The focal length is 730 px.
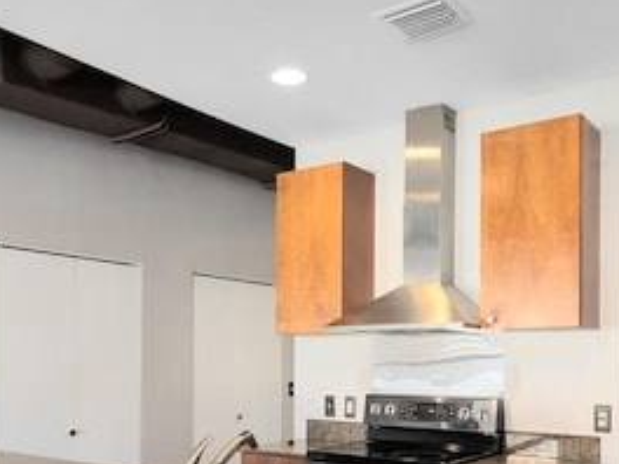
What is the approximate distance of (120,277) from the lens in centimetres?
487

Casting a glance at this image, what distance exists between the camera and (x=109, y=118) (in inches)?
161

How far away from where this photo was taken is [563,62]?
3.17m

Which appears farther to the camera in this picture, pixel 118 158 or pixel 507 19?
pixel 118 158

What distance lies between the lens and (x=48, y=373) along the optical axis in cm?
432

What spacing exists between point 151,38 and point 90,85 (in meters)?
1.13

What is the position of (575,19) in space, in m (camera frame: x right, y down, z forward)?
(0.96, -0.75, 2.79)

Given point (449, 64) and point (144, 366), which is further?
point (144, 366)

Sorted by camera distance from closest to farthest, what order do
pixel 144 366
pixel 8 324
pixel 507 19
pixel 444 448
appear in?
pixel 507 19 → pixel 444 448 → pixel 8 324 → pixel 144 366

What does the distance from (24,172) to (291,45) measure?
214cm

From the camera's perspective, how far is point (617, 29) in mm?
2865

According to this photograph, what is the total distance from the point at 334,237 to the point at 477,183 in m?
0.76

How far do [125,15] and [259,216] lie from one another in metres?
3.42

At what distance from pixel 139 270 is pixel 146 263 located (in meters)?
0.08

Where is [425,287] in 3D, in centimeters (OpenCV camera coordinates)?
(56, 28, 354)

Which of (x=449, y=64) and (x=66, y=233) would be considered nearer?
(x=449, y=64)

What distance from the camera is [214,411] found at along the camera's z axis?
5394 mm

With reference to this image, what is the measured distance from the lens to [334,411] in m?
3.99

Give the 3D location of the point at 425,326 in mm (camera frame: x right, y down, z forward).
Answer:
(530, 442, 3317)

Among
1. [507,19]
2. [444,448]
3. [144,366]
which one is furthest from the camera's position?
[144,366]

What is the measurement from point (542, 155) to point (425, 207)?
66 centimetres

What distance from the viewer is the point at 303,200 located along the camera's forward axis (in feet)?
12.9

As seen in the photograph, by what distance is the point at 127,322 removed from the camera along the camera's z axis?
4857 mm
